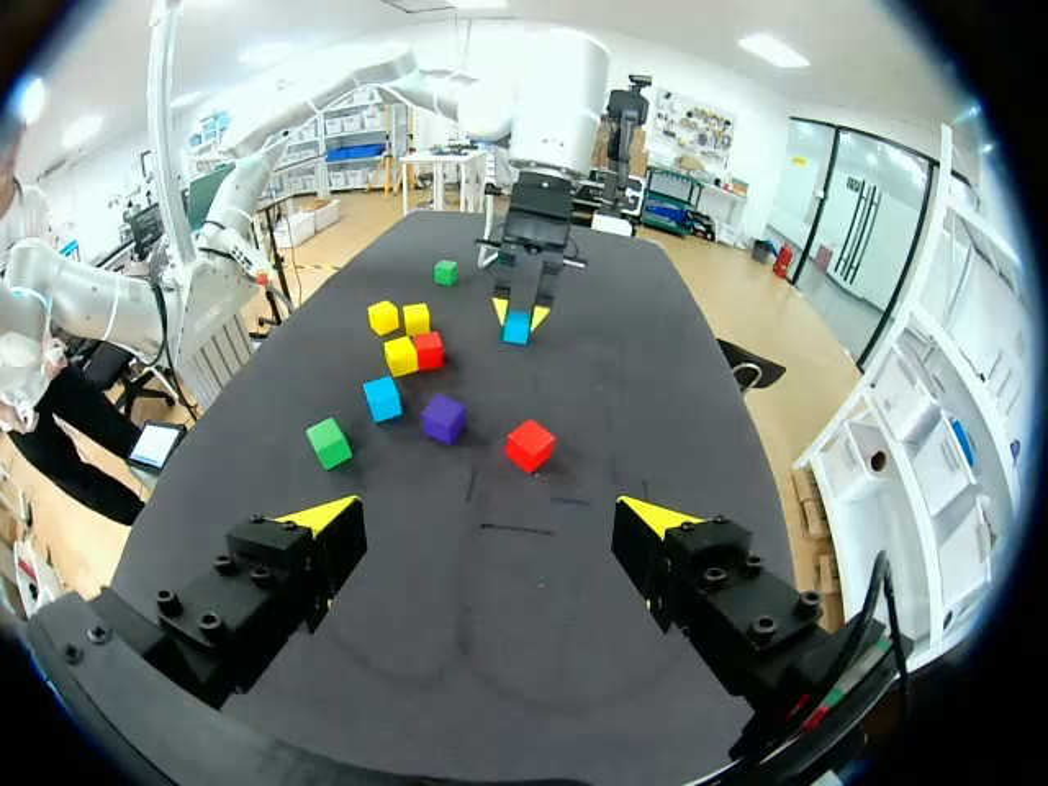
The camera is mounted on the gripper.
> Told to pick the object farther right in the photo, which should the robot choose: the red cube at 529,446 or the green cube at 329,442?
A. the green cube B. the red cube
B.
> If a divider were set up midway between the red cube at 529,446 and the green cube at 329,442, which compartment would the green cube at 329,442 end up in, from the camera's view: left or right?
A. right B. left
B.
